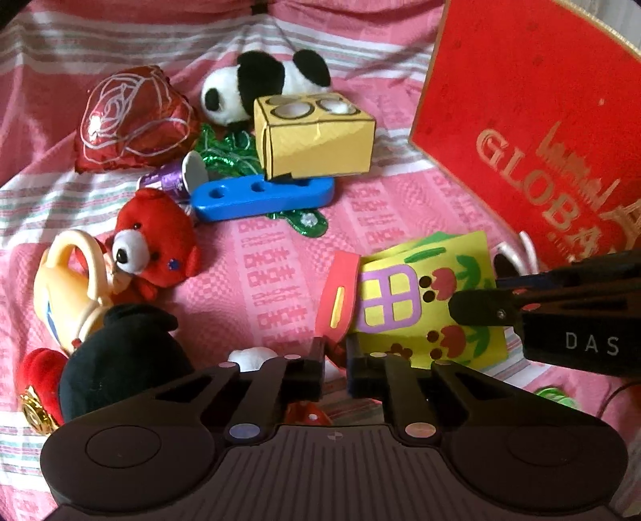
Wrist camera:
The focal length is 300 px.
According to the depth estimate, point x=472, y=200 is 32.0 cm from the camera.
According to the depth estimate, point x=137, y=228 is 20.2 cm from the camera.
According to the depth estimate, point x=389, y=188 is 31.3 cm from the camera.
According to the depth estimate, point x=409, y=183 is 32.0 cm from the camera.
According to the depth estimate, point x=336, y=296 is 15.9 cm from the camera.
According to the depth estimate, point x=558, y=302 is 8.3 cm from the camera.
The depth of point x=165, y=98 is 23.8 cm.
